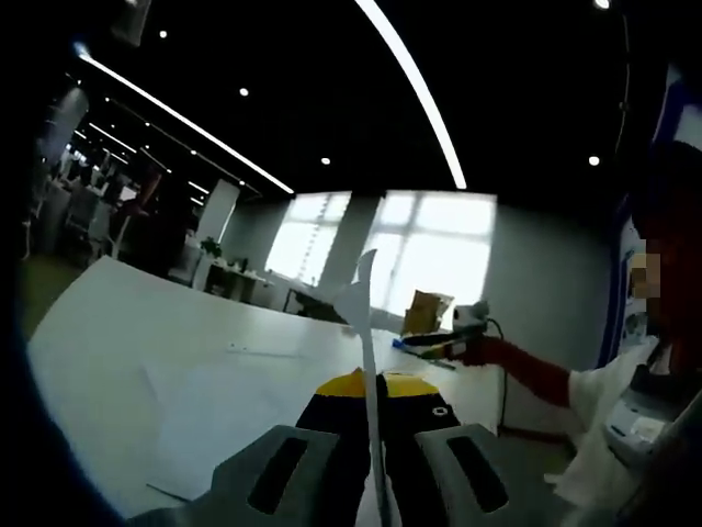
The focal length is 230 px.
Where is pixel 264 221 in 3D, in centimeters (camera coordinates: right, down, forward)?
(-264.5, -106.5, 523.3)

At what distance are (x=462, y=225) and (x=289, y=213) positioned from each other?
366.3 cm

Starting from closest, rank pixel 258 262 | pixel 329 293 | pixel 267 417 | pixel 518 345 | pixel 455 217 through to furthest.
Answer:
1. pixel 267 417
2. pixel 518 345
3. pixel 455 217
4. pixel 329 293
5. pixel 258 262

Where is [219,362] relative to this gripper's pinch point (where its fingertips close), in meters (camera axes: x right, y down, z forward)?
(-0.304, 0.149, 0.236)

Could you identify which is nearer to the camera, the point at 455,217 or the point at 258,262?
the point at 455,217

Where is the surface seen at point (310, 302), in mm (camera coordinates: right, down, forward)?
(-831, 525, 3069)

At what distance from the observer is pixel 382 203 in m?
3.559

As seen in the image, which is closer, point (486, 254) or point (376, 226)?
point (486, 254)

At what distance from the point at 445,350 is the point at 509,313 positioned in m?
2.196

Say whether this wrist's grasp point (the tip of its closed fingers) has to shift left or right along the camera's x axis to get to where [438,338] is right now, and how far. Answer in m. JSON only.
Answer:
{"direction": "right", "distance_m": 0.161}

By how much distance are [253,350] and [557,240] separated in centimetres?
295.2

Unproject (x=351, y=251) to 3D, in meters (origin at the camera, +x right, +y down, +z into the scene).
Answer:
(-0.303, -0.186, 3.507)

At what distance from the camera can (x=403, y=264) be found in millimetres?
3048

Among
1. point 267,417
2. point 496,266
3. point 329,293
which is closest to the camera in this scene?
point 267,417

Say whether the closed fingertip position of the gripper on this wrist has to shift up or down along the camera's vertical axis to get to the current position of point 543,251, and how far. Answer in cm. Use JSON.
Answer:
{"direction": "up", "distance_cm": 19.1}

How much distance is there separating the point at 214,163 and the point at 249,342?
17.695 ft

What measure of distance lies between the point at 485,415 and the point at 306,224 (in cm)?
432.2

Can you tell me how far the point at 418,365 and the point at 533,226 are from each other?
2.317 meters

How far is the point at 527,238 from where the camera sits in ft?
7.452

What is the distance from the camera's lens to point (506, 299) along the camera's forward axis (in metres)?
2.210

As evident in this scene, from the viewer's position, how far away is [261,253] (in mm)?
4843

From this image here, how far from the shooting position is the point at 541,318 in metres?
1.913

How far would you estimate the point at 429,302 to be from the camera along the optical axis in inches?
70.73

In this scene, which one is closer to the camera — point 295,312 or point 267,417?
point 267,417

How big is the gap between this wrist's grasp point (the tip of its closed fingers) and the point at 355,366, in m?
0.675

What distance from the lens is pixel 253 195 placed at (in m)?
5.900

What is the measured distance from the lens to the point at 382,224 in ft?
11.276
